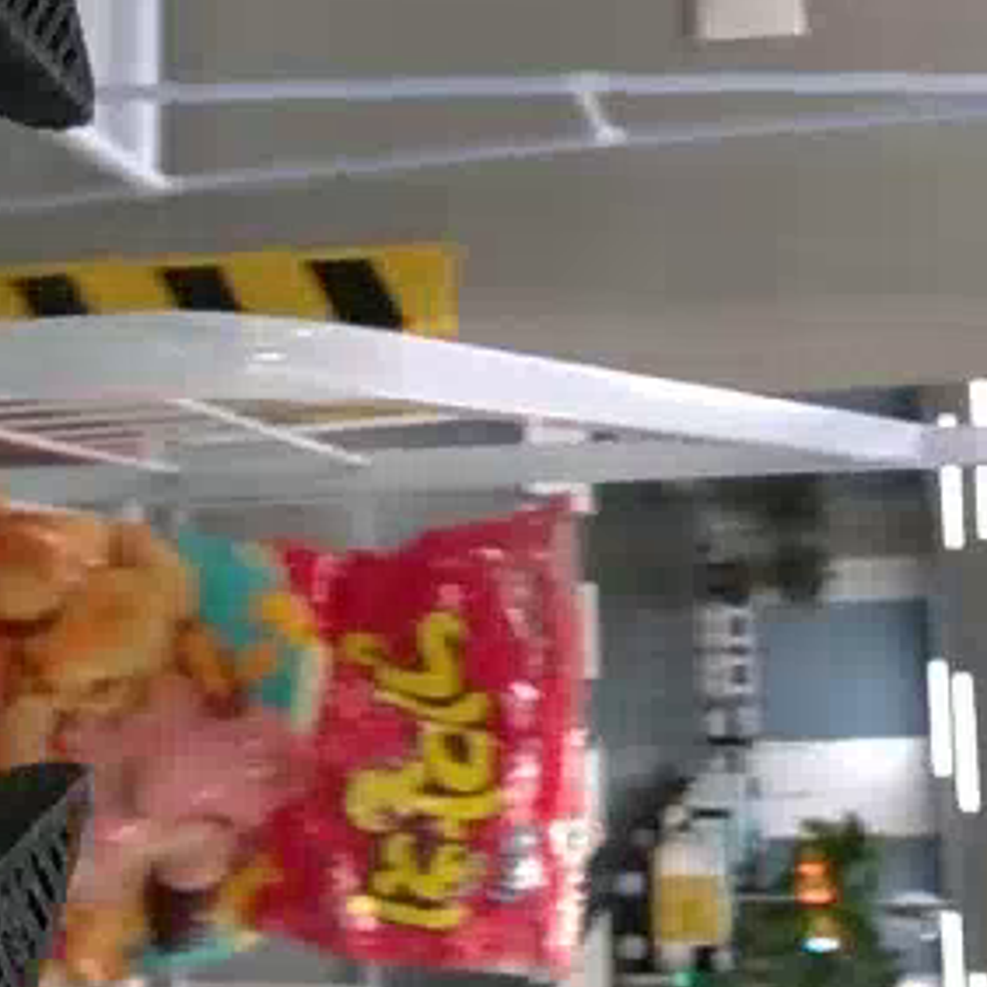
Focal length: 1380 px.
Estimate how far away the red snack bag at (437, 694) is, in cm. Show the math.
Actual size ≈ 15.1 cm
Opposite edges: (416, 963), (450, 530)
Size in pixels = √((450 − 416)² + (963 − 530)²) = 434 px
Distance from the camera = focal length × actual size / size in pixels = 1380 × 15.1 / 434 = 48.0 cm
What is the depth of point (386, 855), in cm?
45.5
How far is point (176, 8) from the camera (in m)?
1.710
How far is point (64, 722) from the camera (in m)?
0.422
